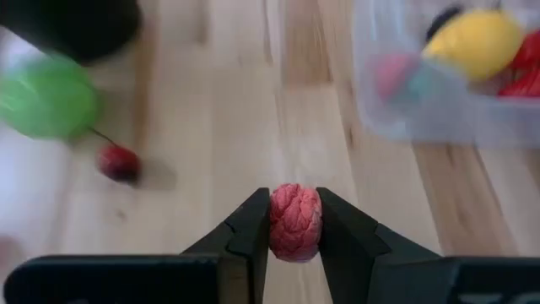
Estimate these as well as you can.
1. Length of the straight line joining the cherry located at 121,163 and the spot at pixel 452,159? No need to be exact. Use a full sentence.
The straight-line distance between the cherry located at 121,163 and the spot at pixel 452,159 is 202 mm.
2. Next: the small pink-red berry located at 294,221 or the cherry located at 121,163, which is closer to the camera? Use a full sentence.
Between the small pink-red berry located at 294,221 and the cherry located at 121,163, the one closer to the camera is the small pink-red berry.
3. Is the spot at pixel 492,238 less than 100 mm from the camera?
no
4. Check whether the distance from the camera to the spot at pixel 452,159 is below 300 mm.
yes
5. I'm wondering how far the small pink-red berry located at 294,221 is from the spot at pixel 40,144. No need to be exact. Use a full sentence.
In the real scene, the spot at pixel 40,144 and the small pink-red berry located at 294,221 are separated by 179 mm, point to point.
